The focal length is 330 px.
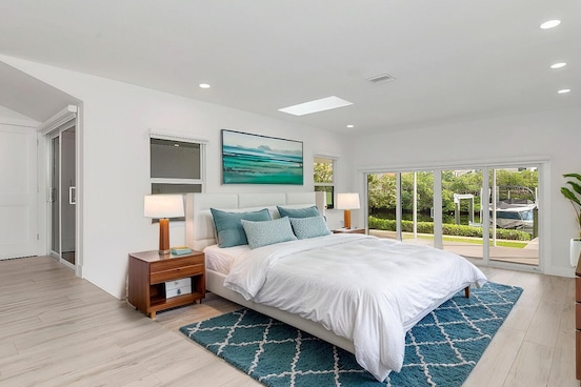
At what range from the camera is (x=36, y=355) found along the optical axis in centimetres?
240

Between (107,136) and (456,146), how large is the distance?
5415 millimetres

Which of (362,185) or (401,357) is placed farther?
(362,185)

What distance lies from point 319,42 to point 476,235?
473cm

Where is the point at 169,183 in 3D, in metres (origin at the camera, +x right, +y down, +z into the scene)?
(-1.59, -0.13, 4.37)

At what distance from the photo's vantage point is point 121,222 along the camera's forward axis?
153 inches

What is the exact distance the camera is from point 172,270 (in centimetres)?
338

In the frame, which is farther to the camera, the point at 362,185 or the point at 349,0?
the point at 362,185

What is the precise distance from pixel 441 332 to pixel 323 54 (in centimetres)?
273

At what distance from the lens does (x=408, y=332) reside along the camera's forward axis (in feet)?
9.70

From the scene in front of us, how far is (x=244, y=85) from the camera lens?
154 inches

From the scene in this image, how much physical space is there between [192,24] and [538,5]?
2415mm

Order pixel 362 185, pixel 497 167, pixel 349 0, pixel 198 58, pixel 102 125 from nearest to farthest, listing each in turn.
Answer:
1. pixel 349 0
2. pixel 198 58
3. pixel 102 125
4. pixel 497 167
5. pixel 362 185

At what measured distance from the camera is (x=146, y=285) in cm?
321

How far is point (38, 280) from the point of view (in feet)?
13.2

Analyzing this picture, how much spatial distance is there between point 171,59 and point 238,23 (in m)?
1.04

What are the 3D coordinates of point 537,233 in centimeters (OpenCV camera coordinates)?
(389, 64, 517)

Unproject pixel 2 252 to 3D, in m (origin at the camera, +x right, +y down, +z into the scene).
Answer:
(-4.27, 0.88, 4.95)

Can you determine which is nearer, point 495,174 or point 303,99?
point 303,99

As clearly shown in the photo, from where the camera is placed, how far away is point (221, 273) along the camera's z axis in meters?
3.69

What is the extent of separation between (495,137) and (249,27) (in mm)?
4680

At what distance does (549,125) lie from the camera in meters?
4.91

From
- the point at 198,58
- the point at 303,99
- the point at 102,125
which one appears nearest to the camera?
the point at 198,58
